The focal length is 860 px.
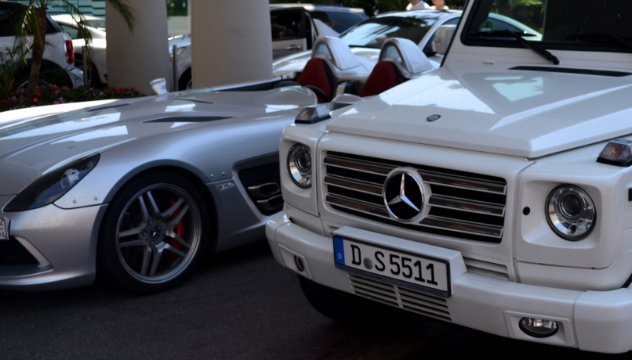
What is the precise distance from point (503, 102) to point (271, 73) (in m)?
6.40

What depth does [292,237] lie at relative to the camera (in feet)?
12.4

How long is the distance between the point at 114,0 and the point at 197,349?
6.96 meters

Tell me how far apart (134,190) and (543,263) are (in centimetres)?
262

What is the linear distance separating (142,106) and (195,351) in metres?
2.41

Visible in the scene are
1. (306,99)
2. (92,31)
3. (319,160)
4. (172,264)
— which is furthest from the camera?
(92,31)

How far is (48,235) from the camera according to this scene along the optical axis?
4607 millimetres

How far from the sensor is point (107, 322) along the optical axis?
4688 millimetres

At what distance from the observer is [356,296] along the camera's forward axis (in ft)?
13.0

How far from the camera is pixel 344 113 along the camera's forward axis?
3.79 meters

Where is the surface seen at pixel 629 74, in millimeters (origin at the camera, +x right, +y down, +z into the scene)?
(1454, -489, 3938)

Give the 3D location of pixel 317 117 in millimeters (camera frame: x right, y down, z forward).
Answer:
(10, -288, 3937)

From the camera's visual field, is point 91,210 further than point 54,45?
No

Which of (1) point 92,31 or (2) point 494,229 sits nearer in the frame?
(2) point 494,229

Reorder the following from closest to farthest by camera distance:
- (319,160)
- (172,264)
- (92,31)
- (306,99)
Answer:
(319,160), (172,264), (306,99), (92,31)

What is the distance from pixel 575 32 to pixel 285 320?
7.05ft

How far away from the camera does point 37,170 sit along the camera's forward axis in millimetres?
4786

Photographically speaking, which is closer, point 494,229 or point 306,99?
point 494,229

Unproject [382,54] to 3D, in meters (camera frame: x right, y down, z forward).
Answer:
(0.46, -0.87, 5.91)

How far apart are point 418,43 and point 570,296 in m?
7.25

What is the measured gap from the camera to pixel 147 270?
5071 millimetres

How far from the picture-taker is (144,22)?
39.3 ft

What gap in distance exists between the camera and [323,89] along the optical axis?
21.2ft
